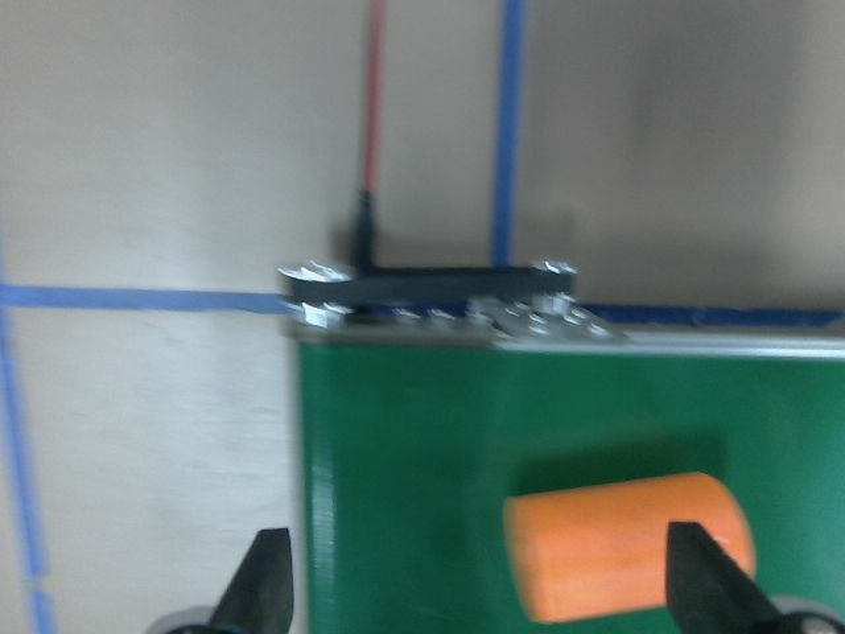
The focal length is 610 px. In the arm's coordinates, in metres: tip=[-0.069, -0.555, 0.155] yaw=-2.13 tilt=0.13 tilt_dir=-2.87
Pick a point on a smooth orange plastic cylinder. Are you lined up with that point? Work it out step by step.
Smooth orange plastic cylinder: at (585, 547)
Going straight down, the gripper lands at: (435, 416)
Gap right in the image ~ 0.056 m
Gap up in the image ~ -0.048 m
Image right, in the arm's axes = (cos(yaw), sin(yaw)) = (cos(-2.13), sin(-2.13)) = (-0.531, -0.848)
Image up, in the arm's axes = (-sin(yaw), cos(yaw)) = (0.848, -0.531)
Move = gap right * image right + gap up * image up = 0.056 * (-0.531, -0.848) + (-0.048) * (0.848, -0.531) = (-0.070, -0.022) m
Target = tip + move = (-0.069, -0.555) + (-0.070, -0.022) = (-0.139, -0.577) m
Distance to move = sqrt((-0.070)**2 + (-0.022)**2) = 0.073 m
Lined up (within 0.02 m)? 0.073 >= 0.02, so no
